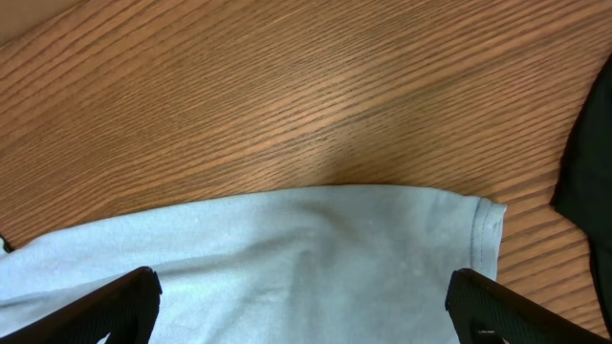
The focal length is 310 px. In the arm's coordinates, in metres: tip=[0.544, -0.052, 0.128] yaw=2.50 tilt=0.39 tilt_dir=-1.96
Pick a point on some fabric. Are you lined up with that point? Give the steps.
Fabric: at (309, 266)
Spot straight below the gripper: (322, 209)
Gap right in the image ~ -0.009 m
Gap up in the image ~ -0.042 m
Image right, in the arm's axes = (cos(yaw), sin(yaw)) = (cos(2.50), sin(2.50)) = (-0.801, 0.598)
Image up, in the arm's axes = (-sin(yaw), cos(yaw)) = (-0.598, -0.801)
Move = gap right * image right + gap up * image up = -0.009 * (-0.801, 0.598) + (-0.042) * (-0.598, -0.801) = (0.032, 0.028) m
Target = tip + move = (0.544, -0.052) + (0.032, 0.028) = (0.576, -0.024) m
Distance to move = sqrt(0.032**2 + 0.028**2) = 0.043 m
Lined up (within 0.02 m)? 0.043 >= 0.02, so no
